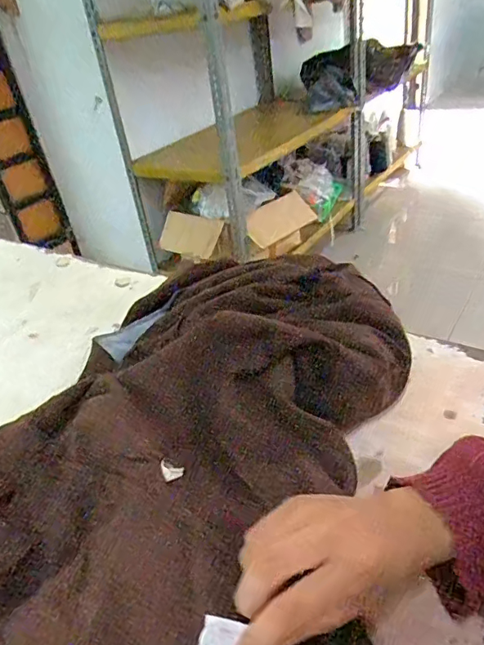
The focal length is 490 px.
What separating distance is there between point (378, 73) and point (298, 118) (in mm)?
651

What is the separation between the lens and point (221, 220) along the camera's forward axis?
1663mm

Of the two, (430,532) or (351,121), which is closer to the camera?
(430,532)

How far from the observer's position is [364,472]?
16.20 inches

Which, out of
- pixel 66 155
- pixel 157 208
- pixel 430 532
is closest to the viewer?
pixel 430 532

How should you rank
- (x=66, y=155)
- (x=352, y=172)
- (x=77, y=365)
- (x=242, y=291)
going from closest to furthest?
(x=242, y=291) < (x=77, y=365) < (x=66, y=155) < (x=352, y=172)

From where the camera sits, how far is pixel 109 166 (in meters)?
1.982

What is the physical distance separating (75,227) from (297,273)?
1.880 m

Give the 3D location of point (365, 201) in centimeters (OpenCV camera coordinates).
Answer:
(68.4, -67.0, 269.1)

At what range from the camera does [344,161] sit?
2.303 metres

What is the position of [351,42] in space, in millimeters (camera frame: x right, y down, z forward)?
(456, -1170, 2041)

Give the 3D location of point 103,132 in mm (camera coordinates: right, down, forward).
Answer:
(-521, -716, 1871)

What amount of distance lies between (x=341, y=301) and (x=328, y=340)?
7.1 cm

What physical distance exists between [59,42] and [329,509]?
188.7 cm

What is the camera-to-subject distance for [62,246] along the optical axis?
2.225 meters

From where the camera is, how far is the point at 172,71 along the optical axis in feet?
5.193

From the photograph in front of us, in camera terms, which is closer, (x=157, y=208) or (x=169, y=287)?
(x=169, y=287)

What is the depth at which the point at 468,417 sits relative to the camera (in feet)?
1.449

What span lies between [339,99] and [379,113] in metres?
0.586

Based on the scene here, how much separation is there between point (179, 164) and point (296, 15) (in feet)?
2.283

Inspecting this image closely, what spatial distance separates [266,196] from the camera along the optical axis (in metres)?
1.696

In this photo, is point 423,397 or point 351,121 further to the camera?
point 351,121

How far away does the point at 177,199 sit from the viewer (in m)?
1.752
